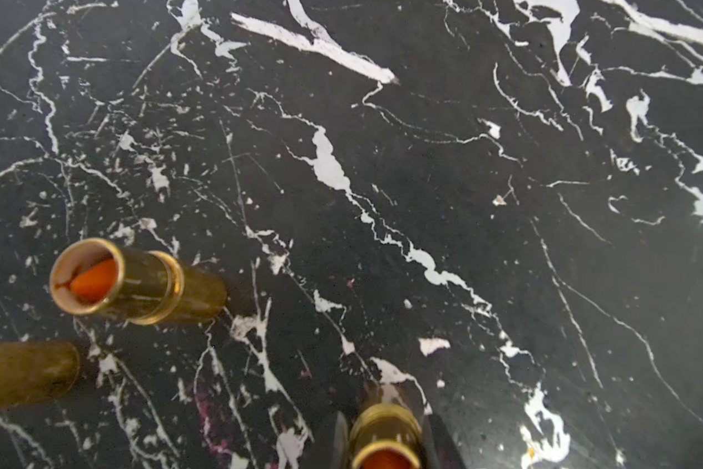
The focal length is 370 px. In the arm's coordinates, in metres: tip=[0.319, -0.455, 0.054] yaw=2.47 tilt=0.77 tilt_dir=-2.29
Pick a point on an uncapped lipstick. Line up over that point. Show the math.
Uncapped lipstick: pixel (386, 467)
Spot straight below the gripper: (388, 436)
Error right in the picture: about -0.001 m
Error up in the picture: about -0.003 m
Picture right, in the arm's axes = (cos(yaw), sin(yaw)) = (cos(2.47), sin(2.47)) = (-0.783, 0.622)
Picture up, in the arm's axes = (-sin(yaw), cos(yaw)) = (-0.622, -0.783)
Move = error right * picture right + error up * picture up = -0.001 * (-0.783, 0.622) + (-0.003) * (-0.622, -0.783) = (0.003, 0.002) m
New position = tip + move = (0.319, -0.455) + (0.003, 0.002) = (0.322, -0.453) m
Length of the move = sqrt(0.003^2 + 0.002^2) = 0.004 m
Lined up to begin with (within 0.02 m)? 0.004 < 0.02, so yes
